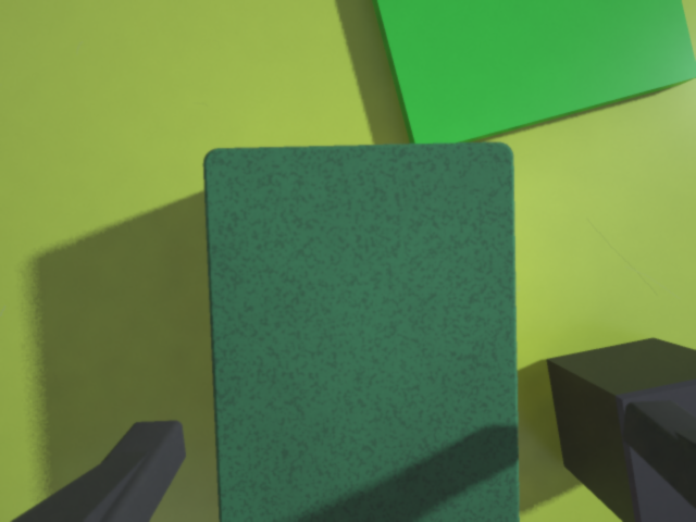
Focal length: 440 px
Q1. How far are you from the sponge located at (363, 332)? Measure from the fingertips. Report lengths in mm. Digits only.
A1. 24

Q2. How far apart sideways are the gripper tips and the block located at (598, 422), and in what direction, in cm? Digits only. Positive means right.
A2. 5.8

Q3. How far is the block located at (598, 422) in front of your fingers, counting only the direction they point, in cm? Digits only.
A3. 2.6

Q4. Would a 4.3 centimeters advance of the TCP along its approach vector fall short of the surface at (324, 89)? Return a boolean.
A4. true

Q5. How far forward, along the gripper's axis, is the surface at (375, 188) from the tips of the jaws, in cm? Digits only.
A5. 2.0

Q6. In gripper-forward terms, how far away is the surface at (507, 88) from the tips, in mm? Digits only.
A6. 60

